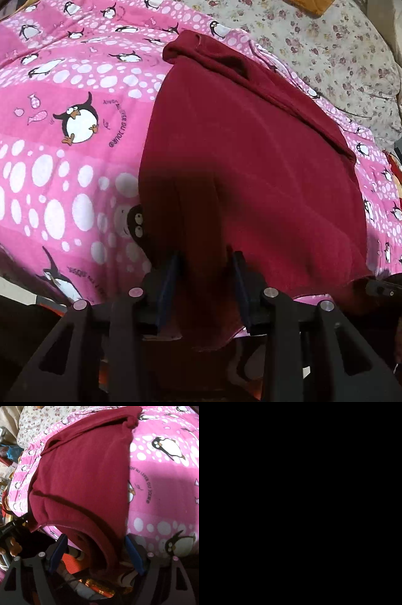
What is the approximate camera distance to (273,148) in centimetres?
18.5

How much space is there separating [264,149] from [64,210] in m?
0.180

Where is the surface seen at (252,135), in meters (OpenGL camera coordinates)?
(0.051, 0.066, -0.180)

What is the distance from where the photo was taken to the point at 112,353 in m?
0.040

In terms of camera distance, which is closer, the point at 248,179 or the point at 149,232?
the point at 149,232

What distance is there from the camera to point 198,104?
0.556 ft

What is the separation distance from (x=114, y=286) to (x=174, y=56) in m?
0.272

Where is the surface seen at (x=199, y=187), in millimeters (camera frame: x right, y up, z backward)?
(-1, 8, -119)

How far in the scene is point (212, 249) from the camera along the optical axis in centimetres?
11.1

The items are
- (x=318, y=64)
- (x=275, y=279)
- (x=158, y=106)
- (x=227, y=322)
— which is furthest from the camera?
(x=318, y=64)

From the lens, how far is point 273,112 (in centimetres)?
24.0

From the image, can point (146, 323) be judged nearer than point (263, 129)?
Yes

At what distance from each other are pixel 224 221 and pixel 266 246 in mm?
38

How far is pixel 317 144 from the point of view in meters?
0.254

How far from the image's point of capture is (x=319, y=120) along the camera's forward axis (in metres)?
0.297

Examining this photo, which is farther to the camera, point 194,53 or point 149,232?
point 194,53

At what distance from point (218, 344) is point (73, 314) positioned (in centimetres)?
9.4

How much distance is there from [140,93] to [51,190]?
0.119 meters

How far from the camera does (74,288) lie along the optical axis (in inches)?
3.59

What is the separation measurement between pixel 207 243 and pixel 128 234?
5.0cm

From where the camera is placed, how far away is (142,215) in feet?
0.394

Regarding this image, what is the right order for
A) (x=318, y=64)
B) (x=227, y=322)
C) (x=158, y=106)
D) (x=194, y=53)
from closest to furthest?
1. (x=227, y=322)
2. (x=158, y=106)
3. (x=194, y=53)
4. (x=318, y=64)

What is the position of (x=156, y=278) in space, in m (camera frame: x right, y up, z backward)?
(-0.022, -0.038, -0.085)
